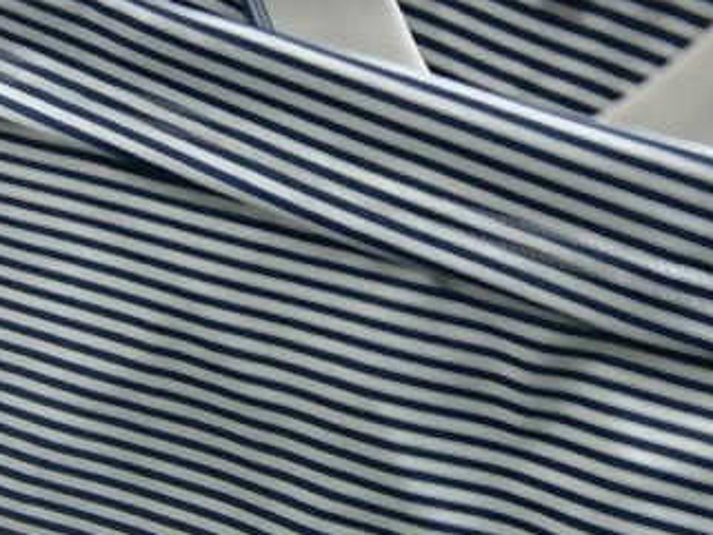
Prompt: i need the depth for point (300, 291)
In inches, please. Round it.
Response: Its depth is about 12 in.

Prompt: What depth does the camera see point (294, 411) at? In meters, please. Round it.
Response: Approximately 0.29 m.

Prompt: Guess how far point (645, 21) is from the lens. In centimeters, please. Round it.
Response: It's roughly 27 cm from the lens.

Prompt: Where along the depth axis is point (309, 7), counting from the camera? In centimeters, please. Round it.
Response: Around 29 cm.

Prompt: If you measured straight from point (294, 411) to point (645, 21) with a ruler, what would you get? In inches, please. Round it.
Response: Roughly 6 in in a straight line.

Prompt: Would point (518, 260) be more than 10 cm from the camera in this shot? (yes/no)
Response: yes

